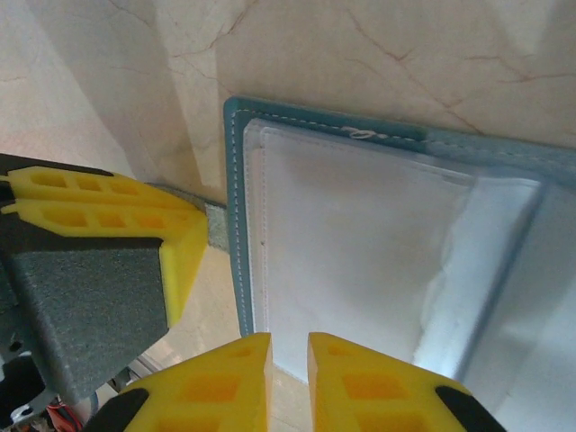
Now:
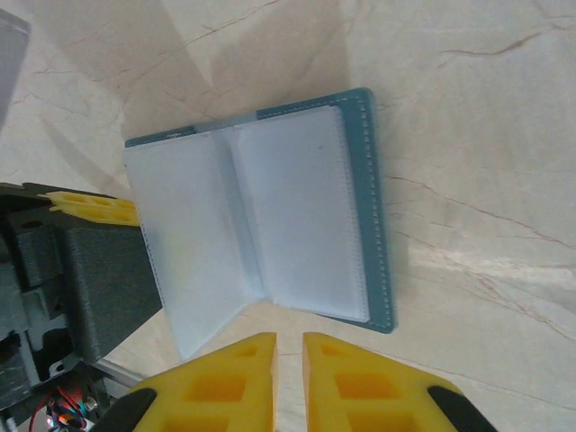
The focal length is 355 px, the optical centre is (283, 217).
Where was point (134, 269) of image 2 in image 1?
moved
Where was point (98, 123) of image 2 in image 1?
[169, 46]
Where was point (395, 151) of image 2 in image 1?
out of view
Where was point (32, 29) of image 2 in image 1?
out of view
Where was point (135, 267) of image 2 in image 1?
moved
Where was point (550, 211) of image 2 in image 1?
out of view
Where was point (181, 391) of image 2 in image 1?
on the gripper
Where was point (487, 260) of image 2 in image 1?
out of view
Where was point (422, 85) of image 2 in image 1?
out of view
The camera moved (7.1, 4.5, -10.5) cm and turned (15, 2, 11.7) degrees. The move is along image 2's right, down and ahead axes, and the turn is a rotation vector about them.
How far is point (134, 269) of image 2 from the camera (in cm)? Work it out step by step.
Match in image 1: it moved, so can't triangulate
Estimated depth ≈ 13.9 cm
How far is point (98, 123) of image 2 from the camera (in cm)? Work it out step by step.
Match in image 1: (169, 46)
Lens distortion: small
Corrected for the turn = (169, 46) rotated by (-15, -2, -11.7) degrees = (143, 173)
Disparity in y = 173 - 123 = 50 px
Pixels from centre = 173 - 217 = -44 px
Depth = (focal length * move down - pixels from centre * move ahead) / disparity = (355 * 4.5 - (-44) * (-10.5)) / 50 = (1597.5 - 462) / 50 = 1135.5 / 50 = 22.7 cm
